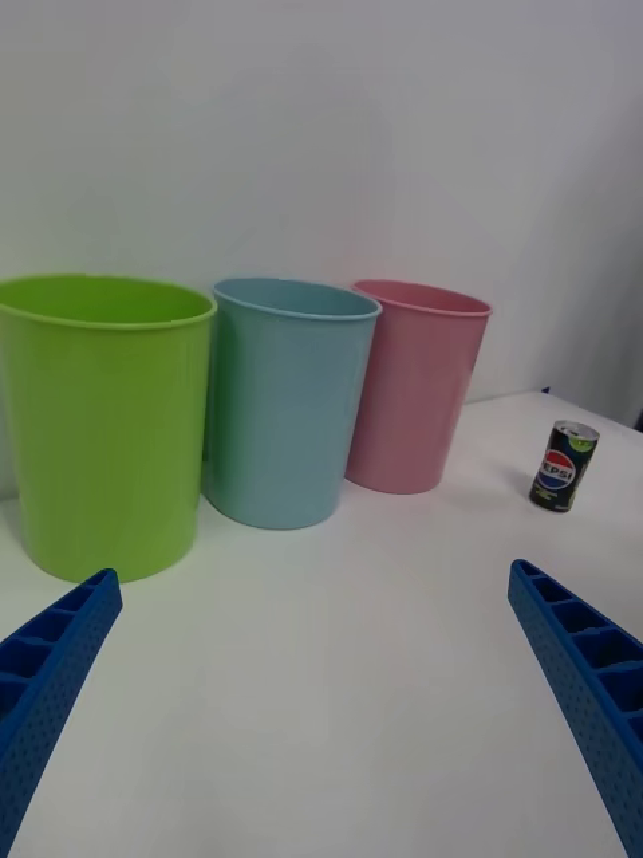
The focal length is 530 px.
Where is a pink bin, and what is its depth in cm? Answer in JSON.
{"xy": [415, 384], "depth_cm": 56.7}
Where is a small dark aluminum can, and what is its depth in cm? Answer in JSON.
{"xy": [564, 467], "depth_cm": 61.9}
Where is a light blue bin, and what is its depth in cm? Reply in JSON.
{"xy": [286, 397], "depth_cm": 46.4}
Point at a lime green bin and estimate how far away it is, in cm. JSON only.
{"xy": [98, 417], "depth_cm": 36.6}
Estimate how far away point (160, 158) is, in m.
0.481
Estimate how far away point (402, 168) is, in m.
0.648
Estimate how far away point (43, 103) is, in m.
0.417
